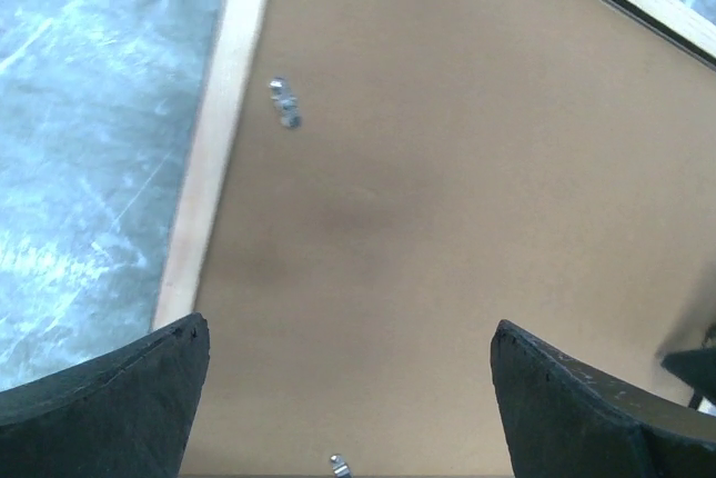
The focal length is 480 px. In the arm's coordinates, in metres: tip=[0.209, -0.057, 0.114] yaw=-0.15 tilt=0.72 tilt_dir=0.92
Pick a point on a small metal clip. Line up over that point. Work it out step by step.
Small metal clip: at (283, 99)
Spot straight below the gripper: (276, 249)
Offset right in the picture ~ 0.005 m
Offset up in the picture ~ 0.073 m
Picture right, in the arm's axes = (cos(yaw), sin(yaw)) = (cos(-0.15), sin(-0.15)) = (0.989, -0.149)
Picture up, in the arm's axes = (-sin(yaw), cos(yaw)) = (0.149, 0.989)
Move = offset right * picture right + offset up * picture up = 0.005 * (0.989, -0.149) + 0.073 * (0.149, 0.989) = (0.016, 0.071) m
New position = tip + move = (0.209, -0.057) + (0.016, 0.071) = (0.225, 0.014) m
Distance to move = sqrt(0.016**2 + 0.071**2) = 0.073 m
Lined up before the move (within 0.02 m)? 0.073 >= 0.02, so no
